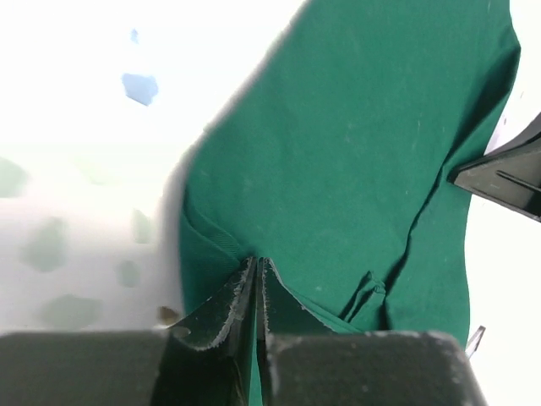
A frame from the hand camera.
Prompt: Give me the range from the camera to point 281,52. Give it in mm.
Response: Looks like 123 millimeters.

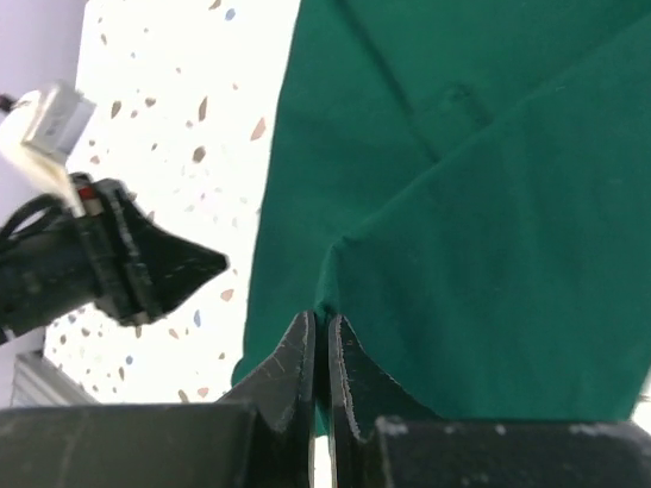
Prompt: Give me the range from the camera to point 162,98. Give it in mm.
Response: Looks like 498 millimeters.

